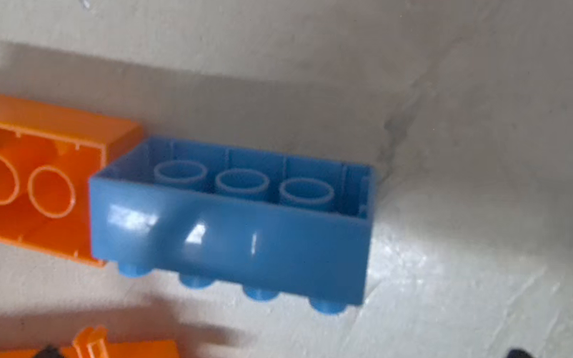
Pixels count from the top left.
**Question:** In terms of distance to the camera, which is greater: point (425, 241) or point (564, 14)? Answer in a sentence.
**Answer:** Between point (425, 241) and point (564, 14), the one lying at greater depth is point (425, 241).

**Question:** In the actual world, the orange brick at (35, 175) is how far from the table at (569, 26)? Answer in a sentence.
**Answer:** The segment joining the orange brick at (35, 175) and the table at (569, 26) has a length of 13.4 centimetres.

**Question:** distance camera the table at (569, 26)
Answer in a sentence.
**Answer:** From the viewpoint of this photo, the table at (569, 26) is 10.8 centimetres away.

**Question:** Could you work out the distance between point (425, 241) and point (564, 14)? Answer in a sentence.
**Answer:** The direct distance between point (425, 241) and point (564, 14) works out to 6.3 centimetres.

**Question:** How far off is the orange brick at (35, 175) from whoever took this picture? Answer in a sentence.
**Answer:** The distance between the lens and the orange brick at (35, 175) is 12.3 centimetres.

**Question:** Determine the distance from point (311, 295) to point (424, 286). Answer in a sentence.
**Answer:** The segment joining point (311, 295) and point (424, 286) has a length of 4.4 centimetres.

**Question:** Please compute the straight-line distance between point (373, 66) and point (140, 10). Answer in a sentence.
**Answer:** The real-world distance between point (373, 66) and point (140, 10) is approximately 6.3 centimetres.

